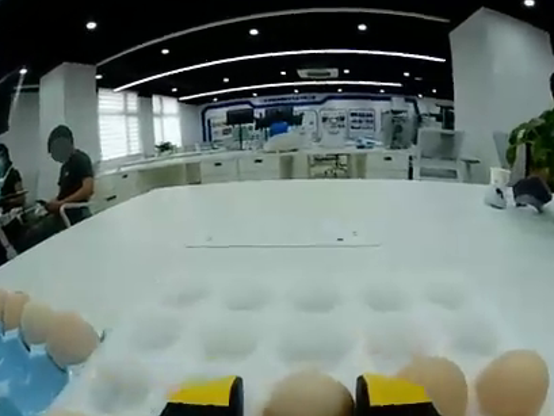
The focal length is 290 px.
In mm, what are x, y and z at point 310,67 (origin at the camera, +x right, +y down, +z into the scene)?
(675, -3102, 5689)

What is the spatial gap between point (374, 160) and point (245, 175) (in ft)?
3.962

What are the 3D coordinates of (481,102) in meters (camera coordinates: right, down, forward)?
(2.333, -1.343, 2.566)

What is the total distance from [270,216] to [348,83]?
19.282 ft

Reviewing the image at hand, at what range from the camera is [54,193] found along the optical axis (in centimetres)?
329.1

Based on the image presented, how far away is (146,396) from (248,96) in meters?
6.404

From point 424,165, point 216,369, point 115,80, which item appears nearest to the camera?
point 216,369

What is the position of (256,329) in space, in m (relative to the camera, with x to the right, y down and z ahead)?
(-0.014, 0.078, 0.172)

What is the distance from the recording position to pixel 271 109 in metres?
5.592

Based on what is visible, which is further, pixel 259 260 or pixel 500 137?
pixel 500 137

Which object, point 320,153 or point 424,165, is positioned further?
point 320,153

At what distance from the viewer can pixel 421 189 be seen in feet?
2.496

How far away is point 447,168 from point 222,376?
2.918 metres

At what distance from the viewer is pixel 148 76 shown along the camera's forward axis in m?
4.978

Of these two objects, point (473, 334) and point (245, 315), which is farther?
point (245, 315)

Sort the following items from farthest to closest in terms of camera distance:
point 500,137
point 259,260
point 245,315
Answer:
1. point 500,137
2. point 259,260
3. point 245,315

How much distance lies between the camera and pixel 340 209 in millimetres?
567

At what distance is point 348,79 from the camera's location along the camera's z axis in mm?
5568

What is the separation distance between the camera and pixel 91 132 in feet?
12.562

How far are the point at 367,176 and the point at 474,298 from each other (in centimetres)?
250.1

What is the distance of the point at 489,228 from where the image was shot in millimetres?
412

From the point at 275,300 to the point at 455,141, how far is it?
3036mm

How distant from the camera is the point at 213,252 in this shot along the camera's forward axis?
1.282 feet
